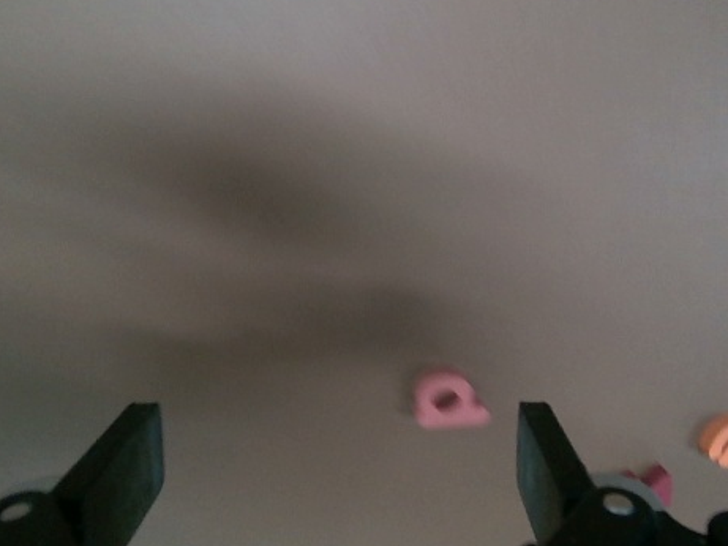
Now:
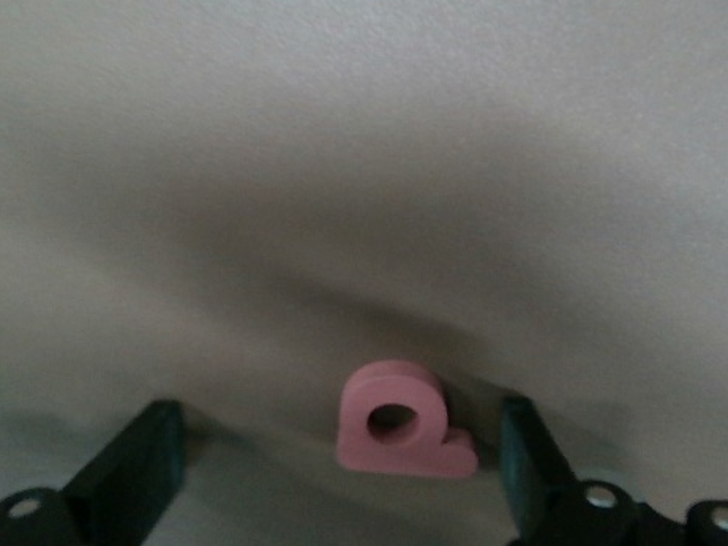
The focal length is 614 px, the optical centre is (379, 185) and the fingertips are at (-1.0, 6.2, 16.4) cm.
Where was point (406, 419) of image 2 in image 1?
[449, 399]
